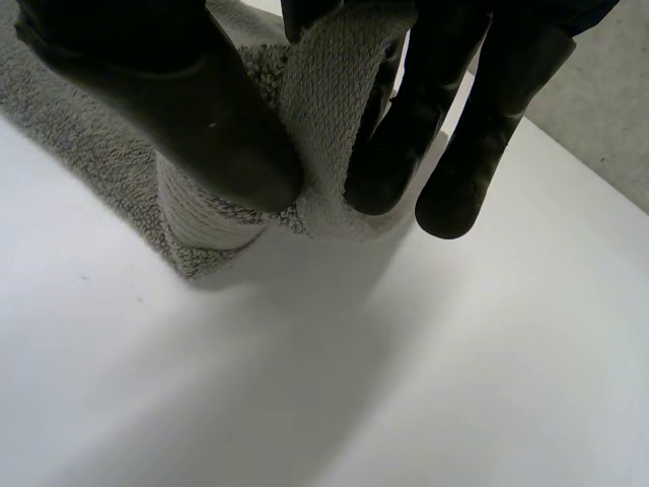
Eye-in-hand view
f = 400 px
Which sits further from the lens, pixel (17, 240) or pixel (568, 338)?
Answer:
Pixel (568, 338) is deeper.
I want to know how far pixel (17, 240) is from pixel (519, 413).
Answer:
Straight line: 0.262m.
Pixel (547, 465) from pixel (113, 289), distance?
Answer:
~0.232m
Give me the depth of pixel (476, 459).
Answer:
0.192m from the camera.
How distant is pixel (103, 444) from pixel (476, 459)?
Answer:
Close to 0.164m.
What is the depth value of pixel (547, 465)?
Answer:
0.207m, roughly.
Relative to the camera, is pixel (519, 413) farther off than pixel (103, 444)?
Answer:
Yes.
